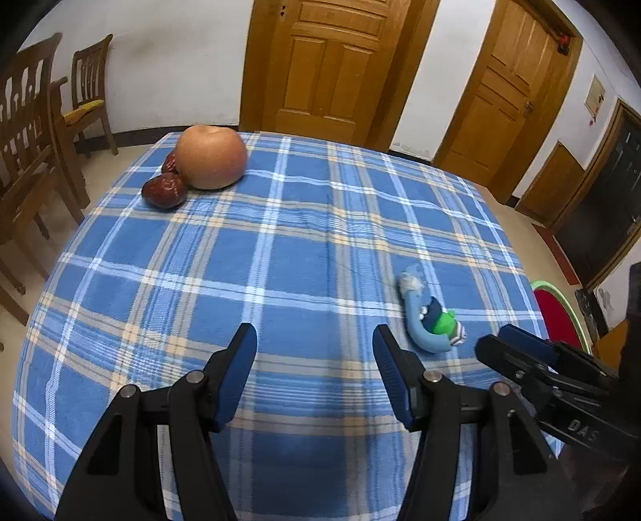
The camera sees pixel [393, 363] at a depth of 0.088m.
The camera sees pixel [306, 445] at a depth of 0.112m.
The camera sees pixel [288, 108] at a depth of 1.435m.
